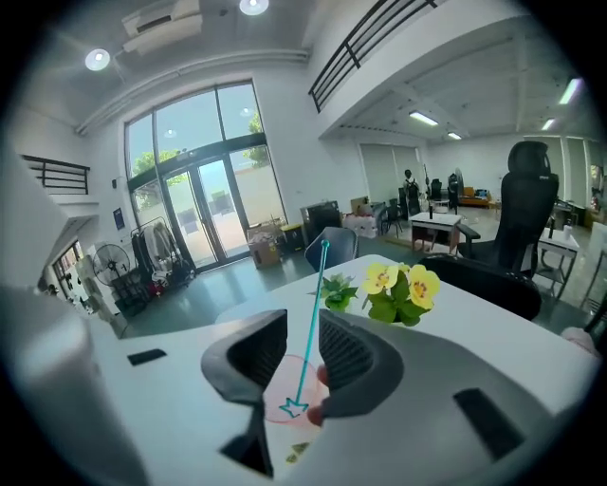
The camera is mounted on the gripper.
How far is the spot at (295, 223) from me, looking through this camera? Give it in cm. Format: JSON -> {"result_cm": 316.8}
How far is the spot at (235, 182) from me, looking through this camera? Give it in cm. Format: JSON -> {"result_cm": 278.9}
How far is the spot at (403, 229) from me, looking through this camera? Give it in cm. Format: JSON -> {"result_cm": 299.5}
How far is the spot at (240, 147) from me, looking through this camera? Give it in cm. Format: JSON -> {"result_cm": 261.7}
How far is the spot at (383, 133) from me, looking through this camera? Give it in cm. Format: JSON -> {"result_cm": 333.7}
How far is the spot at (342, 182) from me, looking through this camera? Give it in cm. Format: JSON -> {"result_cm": 324.4}
